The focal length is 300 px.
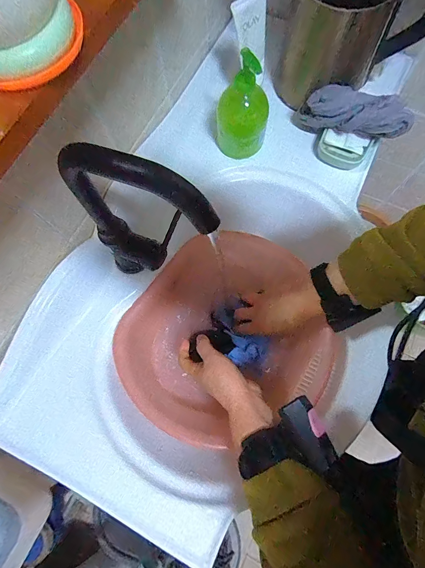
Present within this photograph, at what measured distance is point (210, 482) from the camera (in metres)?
0.40

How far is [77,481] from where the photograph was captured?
15.27 inches

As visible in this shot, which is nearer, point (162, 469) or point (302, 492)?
point (302, 492)

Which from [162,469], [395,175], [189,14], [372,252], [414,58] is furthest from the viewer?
[395,175]

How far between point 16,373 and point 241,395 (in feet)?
1.11

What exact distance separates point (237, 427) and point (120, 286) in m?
0.28

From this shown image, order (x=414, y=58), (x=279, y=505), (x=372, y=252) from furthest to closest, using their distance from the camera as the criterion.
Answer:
(x=414, y=58)
(x=372, y=252)
(x=279, y=505)

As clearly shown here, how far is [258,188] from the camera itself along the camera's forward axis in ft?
1.78

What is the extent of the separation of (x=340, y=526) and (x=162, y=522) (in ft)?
0.74

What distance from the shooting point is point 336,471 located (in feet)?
1.20

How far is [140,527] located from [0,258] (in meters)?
0.37

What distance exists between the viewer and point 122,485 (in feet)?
1.27

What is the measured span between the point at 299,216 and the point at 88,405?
47.2cm

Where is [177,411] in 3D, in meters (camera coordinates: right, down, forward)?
(-0.054, 0.197, 0.459)

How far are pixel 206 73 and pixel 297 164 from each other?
24.5 centimetres

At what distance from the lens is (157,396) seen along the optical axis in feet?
1.49

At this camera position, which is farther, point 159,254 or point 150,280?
point 150,280

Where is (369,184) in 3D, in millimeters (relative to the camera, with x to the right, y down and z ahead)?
(454, -288, 854)

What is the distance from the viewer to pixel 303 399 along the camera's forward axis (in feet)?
1.08

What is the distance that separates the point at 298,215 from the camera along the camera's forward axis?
0.55 meters

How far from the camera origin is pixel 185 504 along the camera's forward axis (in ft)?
1.26

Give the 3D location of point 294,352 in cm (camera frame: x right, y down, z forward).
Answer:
(14.7, 12.3, 53.1)

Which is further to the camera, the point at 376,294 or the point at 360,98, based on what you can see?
the point at 360,98
